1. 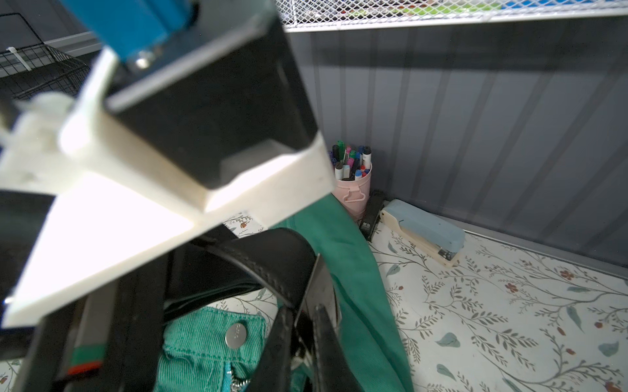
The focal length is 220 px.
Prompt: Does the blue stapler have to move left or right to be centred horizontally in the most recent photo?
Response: left

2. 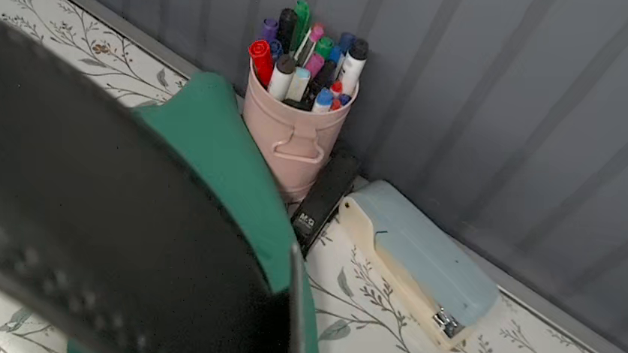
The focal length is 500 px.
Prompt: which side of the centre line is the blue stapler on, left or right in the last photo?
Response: right

